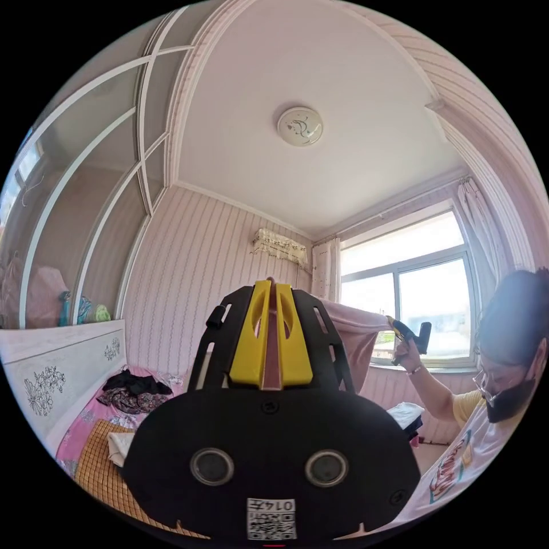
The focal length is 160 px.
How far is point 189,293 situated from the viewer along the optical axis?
1.717 m

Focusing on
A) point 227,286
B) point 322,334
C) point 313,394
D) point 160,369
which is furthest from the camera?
point 227,286

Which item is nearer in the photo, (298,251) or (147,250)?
(147,250)

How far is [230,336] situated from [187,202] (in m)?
2.481

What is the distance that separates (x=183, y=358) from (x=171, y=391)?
49.2 centimetres

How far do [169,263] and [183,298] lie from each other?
0.451m

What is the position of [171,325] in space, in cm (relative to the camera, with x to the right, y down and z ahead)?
(-118.1, 50.7, 152.3)

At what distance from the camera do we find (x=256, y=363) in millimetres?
65

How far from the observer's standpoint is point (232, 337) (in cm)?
7.4

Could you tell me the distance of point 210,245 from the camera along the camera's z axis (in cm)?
197.8

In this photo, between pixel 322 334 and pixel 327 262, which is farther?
pixel 327 262

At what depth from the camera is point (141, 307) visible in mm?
1374

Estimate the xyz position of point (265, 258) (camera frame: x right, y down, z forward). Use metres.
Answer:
(-0.185, -0.323, 2.413)

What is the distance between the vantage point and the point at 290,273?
2637 mm

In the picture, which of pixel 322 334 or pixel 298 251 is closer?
pixel 322 334

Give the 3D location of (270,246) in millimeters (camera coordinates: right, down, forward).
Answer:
(-118, -504, 2439)

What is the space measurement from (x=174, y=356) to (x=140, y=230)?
152.1 cm

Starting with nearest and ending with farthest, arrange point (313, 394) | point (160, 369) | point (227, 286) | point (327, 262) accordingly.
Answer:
point (313, 394) < point (160, 369) < point (227, 286) < point (327, 262)

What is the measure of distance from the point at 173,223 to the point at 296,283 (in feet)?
6.737

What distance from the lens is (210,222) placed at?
2.035 metres

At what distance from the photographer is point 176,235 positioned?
1752mm

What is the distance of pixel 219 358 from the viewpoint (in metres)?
0.065

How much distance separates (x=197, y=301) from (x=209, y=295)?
0.545ft
